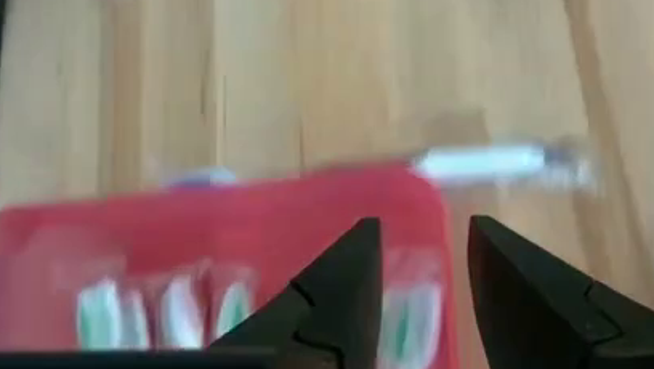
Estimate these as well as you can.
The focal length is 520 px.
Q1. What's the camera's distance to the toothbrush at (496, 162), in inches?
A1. Around 8.5 in.

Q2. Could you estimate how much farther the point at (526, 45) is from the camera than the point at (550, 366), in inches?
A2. I'd say 6.3 in.

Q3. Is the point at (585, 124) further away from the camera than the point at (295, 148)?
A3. no

